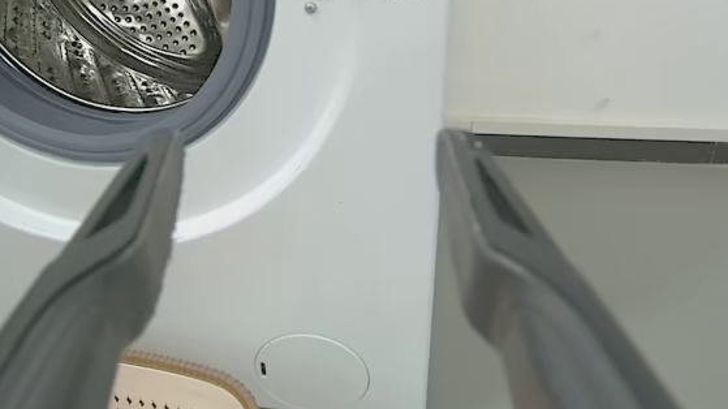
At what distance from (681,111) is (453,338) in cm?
59.2

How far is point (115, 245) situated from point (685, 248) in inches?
40.25

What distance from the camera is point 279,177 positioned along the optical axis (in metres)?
0.542

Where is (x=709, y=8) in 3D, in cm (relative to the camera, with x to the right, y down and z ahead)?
(53.1, -30.4, 100.9)

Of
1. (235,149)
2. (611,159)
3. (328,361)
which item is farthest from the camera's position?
(611,159)

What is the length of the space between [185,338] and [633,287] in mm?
593

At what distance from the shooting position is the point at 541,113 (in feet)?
3.691

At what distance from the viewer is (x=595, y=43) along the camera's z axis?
105.0cm

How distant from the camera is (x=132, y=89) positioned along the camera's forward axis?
0.813 m

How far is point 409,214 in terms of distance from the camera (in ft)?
1.786

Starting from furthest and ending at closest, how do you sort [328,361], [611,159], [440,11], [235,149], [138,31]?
[611,159]
[138,31]
[328,361]
[235,149]
[440,11]

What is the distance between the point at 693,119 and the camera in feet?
3.644

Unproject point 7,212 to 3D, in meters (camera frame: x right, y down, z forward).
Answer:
(-0.344, 0.010, 0.590)

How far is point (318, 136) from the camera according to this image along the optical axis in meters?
0.514

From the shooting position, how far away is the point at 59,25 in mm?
801

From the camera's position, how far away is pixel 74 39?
809 mm

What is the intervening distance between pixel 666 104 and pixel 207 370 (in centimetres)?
87.7

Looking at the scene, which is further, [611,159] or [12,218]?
[611,159]

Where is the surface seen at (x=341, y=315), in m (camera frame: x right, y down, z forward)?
(-0.023, 0.102, 0.616)

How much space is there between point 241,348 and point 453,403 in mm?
254

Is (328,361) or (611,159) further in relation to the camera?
(611,159)

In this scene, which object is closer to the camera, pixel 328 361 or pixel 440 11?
pixel 440 11

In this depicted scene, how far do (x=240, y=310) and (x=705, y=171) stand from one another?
2.879 feet
